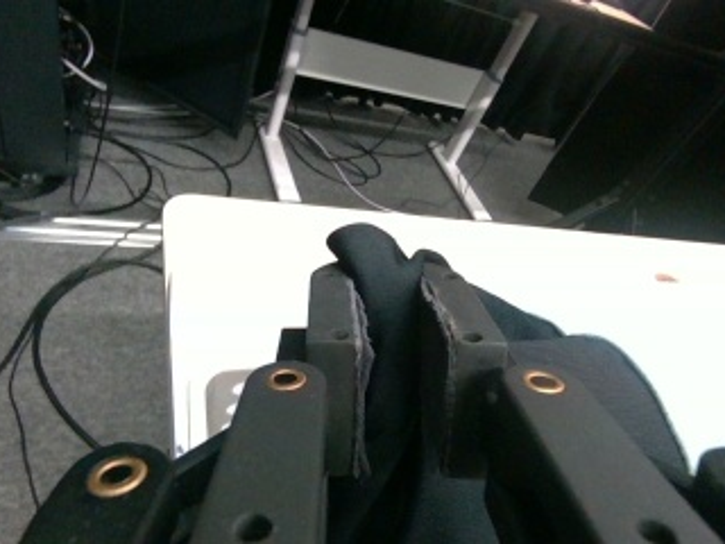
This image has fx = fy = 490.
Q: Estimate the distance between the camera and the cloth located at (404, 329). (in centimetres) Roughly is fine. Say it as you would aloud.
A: Ten centimetres.
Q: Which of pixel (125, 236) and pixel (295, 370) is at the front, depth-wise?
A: Pixel (295, 370).
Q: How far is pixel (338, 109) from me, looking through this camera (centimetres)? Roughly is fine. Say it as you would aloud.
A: Two hundred six centimetres.
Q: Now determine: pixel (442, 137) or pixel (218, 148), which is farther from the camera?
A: Pixel (442, 137).
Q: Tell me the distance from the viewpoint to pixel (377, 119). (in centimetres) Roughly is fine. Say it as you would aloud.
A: Two hundred twelve centimetres.
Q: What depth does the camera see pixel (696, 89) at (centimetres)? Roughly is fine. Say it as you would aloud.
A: One hundred forty-two centimetres.
